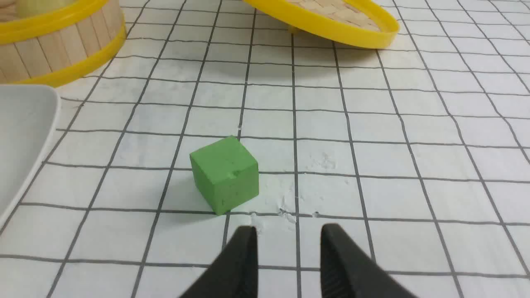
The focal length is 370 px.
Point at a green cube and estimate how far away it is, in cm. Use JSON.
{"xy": [225, 173], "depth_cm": 24.3}
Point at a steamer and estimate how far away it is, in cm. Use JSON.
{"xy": [50, 46], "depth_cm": 34.7}
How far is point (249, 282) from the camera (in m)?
0.094
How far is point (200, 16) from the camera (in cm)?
49.1
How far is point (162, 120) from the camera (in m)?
0.337
